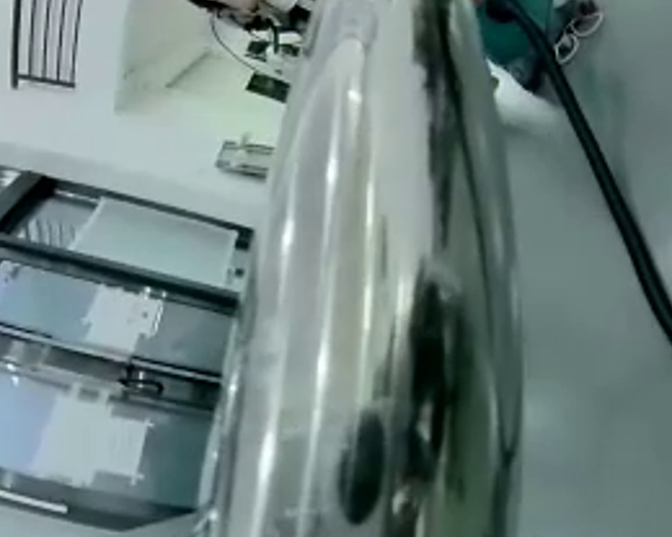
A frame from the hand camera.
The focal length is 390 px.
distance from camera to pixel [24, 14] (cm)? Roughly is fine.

It's 315 centimetres away.

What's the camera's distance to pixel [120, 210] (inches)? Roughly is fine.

The camera is 126 inches from pixel [120, 210].

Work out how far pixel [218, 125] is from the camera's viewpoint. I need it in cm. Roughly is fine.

It's 451 centimetres away.

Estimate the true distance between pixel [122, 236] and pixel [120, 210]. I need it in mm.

roughly 372 millimetres

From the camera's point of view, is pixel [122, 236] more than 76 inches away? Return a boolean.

True

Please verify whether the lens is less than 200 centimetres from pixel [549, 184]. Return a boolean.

True

